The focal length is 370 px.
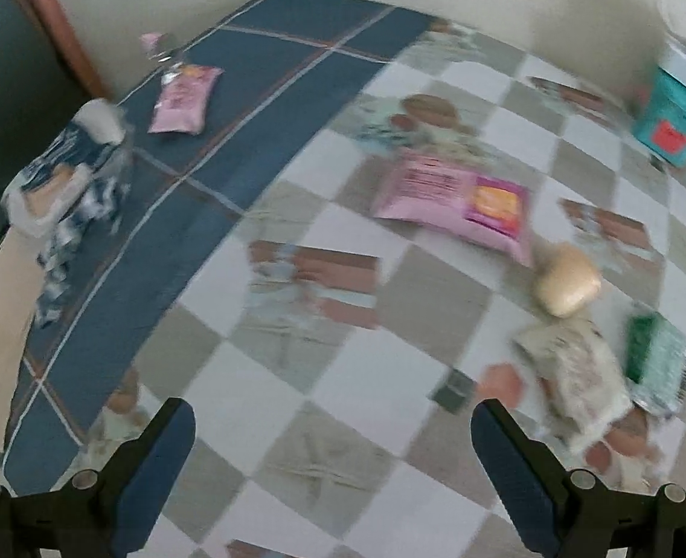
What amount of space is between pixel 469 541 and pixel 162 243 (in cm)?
29.5

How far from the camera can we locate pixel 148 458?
7.2 centimetres

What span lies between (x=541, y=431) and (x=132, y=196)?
36.2 centimetres

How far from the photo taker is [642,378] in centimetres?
17.3

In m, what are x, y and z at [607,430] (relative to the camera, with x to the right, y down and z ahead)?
(0.175, 0.096, 0.183)

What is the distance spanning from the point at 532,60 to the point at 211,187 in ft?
1.221

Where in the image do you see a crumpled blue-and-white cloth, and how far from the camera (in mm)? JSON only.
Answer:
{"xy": [73, 188], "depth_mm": 260}

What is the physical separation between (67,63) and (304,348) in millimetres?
1330

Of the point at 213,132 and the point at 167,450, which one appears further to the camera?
the point at 213,132

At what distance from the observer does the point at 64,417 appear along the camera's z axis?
208mm

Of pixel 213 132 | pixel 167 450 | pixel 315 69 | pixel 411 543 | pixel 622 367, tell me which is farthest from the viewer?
pixel 315 69

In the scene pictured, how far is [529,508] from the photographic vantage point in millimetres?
66

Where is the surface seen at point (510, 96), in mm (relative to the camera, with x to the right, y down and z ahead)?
(165, -181, 307)

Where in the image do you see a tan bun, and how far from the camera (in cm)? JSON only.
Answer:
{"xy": [568, 279], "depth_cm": 19.8}

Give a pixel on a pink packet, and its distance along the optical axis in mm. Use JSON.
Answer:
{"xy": [453, 201], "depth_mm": 219}

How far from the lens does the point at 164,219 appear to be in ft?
0.886

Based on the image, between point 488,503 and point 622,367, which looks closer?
point 488,503

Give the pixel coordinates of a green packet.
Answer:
(659, 364)

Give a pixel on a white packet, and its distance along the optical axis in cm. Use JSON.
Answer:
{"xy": [574, 376], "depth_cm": 18.5}

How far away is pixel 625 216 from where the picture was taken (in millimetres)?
246

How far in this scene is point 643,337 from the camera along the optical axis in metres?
0.187

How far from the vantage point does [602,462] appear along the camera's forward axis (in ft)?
0.575
